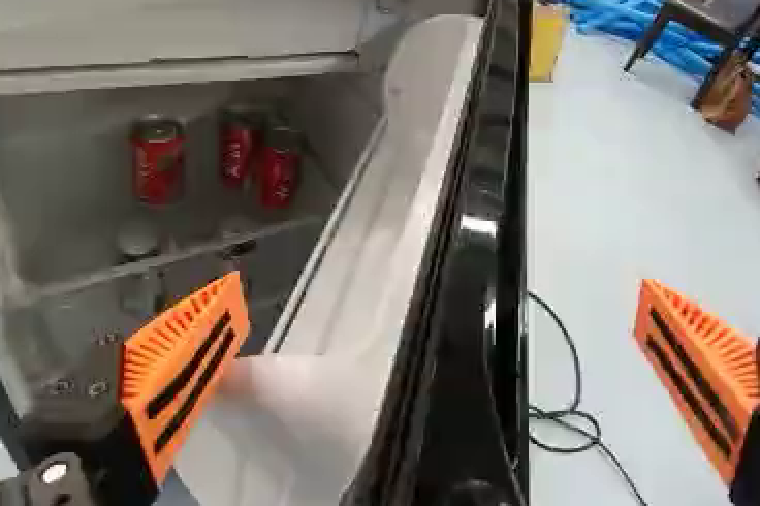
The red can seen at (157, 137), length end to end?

0.11 meters.

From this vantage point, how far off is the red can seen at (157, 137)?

0.57 meters.

